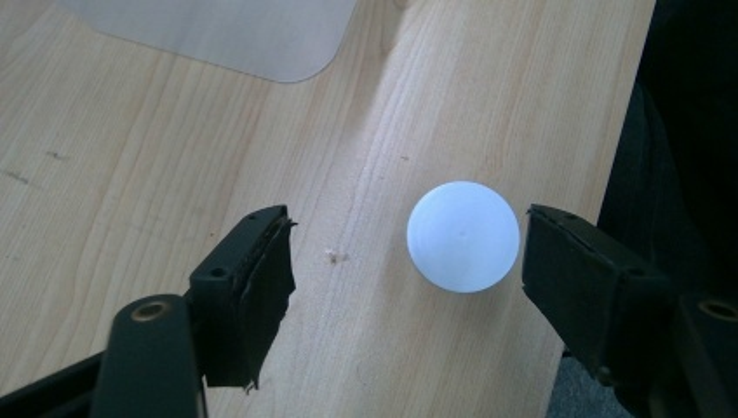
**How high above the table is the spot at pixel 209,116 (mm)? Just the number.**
0

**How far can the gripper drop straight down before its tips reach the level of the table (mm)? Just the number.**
78

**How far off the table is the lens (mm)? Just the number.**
192

